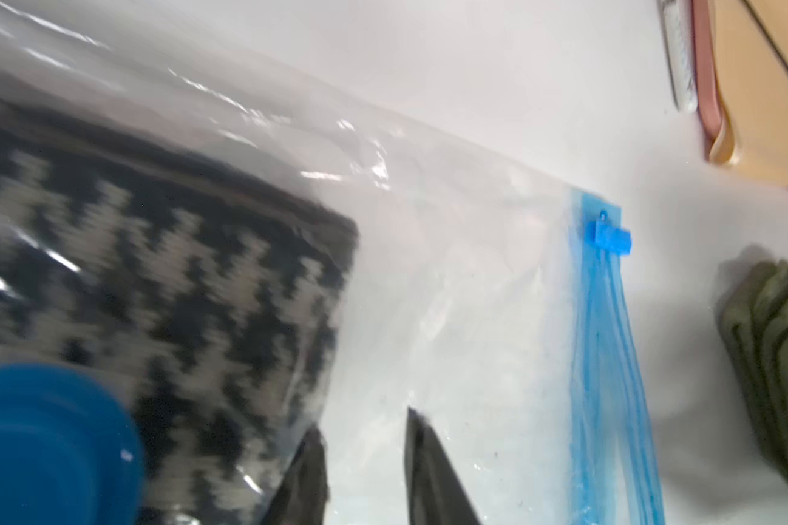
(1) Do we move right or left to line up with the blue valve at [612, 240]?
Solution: right
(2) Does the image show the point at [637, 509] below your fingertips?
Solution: yes
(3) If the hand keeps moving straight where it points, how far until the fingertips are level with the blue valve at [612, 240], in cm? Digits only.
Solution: 14.6
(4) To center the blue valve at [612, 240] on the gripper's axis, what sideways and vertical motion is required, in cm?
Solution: right by 14.6, down by 3.5
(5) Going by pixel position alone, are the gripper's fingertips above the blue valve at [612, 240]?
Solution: no
